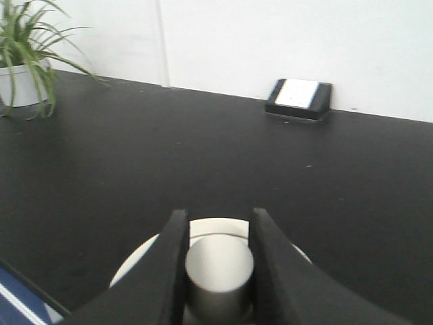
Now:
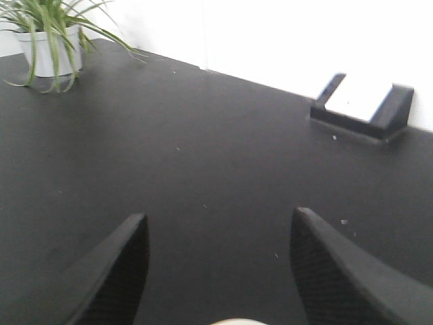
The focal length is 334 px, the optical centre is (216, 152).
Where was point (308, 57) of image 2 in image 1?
[256, 69]
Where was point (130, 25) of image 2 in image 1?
[86, 54]
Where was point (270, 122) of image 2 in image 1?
[238, 119]
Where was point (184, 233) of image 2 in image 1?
[210, 190]
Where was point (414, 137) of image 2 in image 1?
[335, 116]
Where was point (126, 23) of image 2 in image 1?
[81, 52]
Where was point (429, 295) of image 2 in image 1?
on the gripper
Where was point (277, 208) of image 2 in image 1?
[264, 168]
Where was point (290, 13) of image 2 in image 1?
[238, 37]
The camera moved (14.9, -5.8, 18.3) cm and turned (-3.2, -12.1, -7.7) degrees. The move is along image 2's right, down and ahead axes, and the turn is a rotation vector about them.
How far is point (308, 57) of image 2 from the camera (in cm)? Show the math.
Match in image 1: (256, 69)
Lens distortion: small
Corrected for the turn = (256, 69) rotated by (3.2, 12.1, 7.7) degrees = (345, 55)
Disparity in x = 345 − 308 = 37 px
Pixels from centre = 345 − 216 = 129 px
Depth = (focal length × move right − pixels from centre × move ahead) ÷ disparity = (334 × 14.9 − 129 × 18.3) ÷ 37 = (4976.6 − 2360.7) ÷ 37 = 2615.9 ÷ 37 = 70.7 cm
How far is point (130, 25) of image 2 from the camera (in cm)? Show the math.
Match in image 1: (86, 54)
Lens distortion: small
Corrected for the turn = (86, 54) rotated by (3.2, 12.1, 7.7) degrees = (175, 28)
Disparity in x = 175 − 130 = 45 px
Pixels from centre = 175 − 216 = -41 px
Depth = (focal length × move right − pixels from centre × move ahead) ÷ disparity = (334 × 14.9 − (-41) × 18.3) ÷ 45 = (4976.6 − (-750.3)) ÷ 45 = 5726.9 ÷ 45 = 127.3 cm
